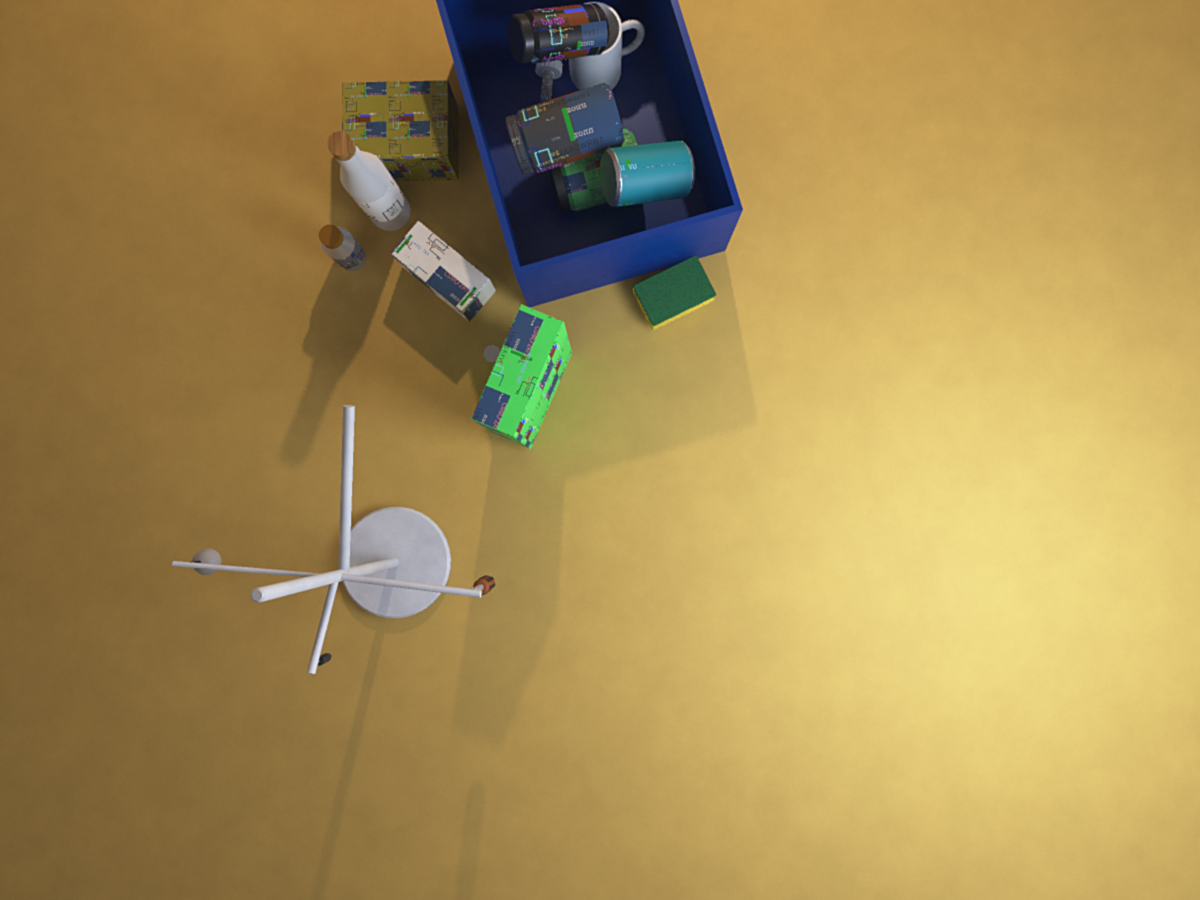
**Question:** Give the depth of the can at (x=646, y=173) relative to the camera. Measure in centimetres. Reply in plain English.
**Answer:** The z-distance from the camera to the can at (x=646, y=173) is 108.6 cm.

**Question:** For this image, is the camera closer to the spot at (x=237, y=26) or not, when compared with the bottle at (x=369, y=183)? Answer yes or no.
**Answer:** no

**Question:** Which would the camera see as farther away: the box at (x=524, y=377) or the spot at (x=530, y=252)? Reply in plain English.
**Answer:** As for the box at (x=524, y=377) and the spot at (x=530, y=252), the farther away is the spot at (x=530, y=252).

